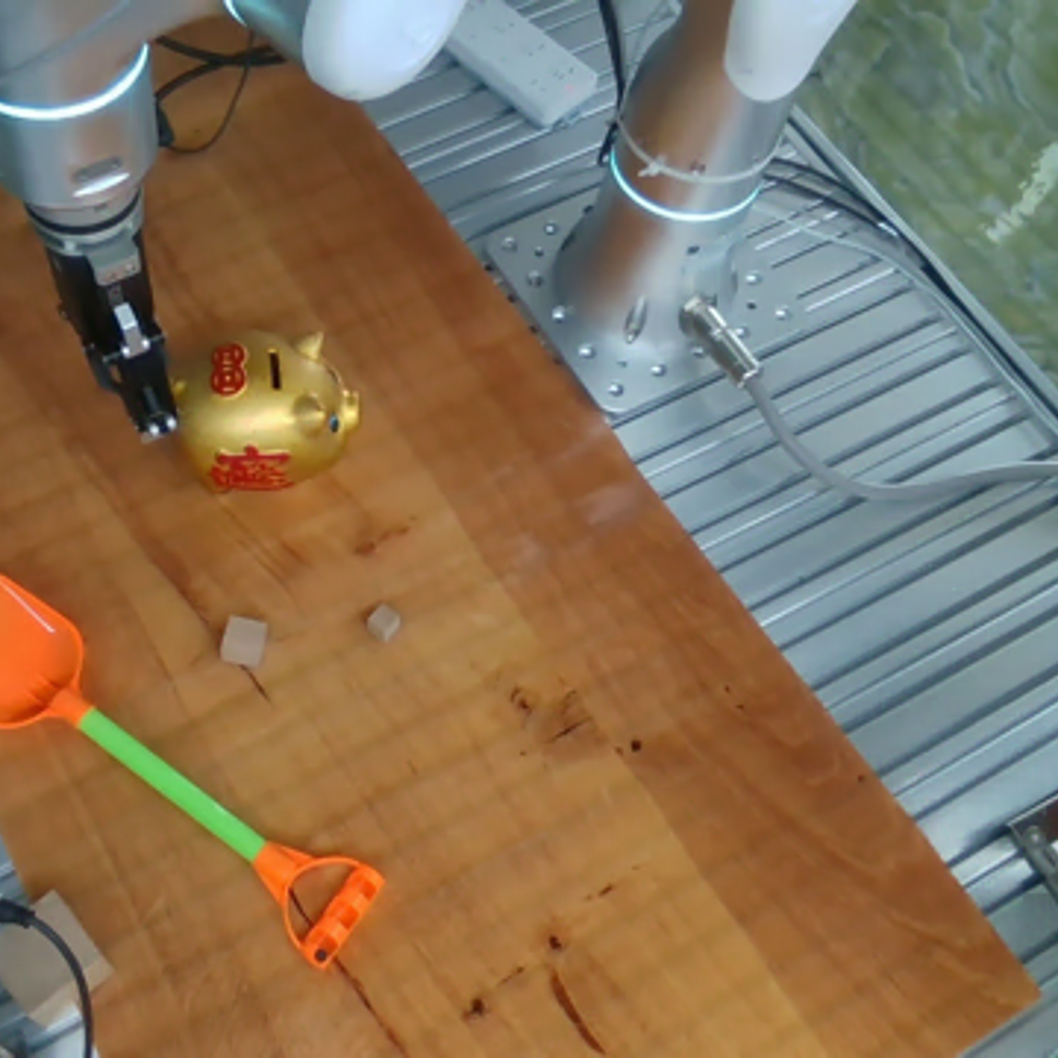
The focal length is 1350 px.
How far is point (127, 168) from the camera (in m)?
0.741
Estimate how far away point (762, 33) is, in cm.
90.1
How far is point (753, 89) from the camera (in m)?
0.960
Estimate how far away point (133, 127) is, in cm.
72.4
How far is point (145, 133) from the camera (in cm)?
73.9
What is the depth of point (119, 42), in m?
0.672
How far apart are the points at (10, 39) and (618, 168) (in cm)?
59.8
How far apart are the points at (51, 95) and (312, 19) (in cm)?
14.1
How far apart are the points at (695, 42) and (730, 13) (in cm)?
5.4
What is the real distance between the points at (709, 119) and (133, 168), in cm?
46.7
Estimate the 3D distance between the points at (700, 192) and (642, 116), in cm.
7.6
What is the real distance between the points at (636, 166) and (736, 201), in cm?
8.4
